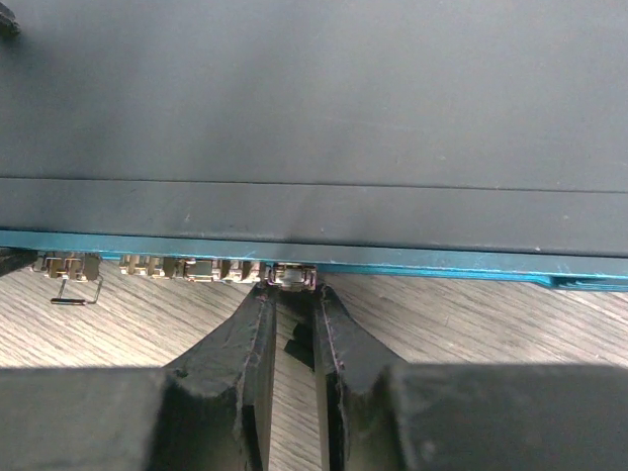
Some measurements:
Given point x=257, y=171 and point x=373, y=281, the farther one from the lens is point x=373, y=281.
Given point x=622, y=362 and point x=192, y=247, the farther one from the lens is point x=622, y=362.
The z-distance from the camera to point x=278, y=110 is 4.8 in.
The distance from the camera to point x=539, y=66 is 4.7 in.
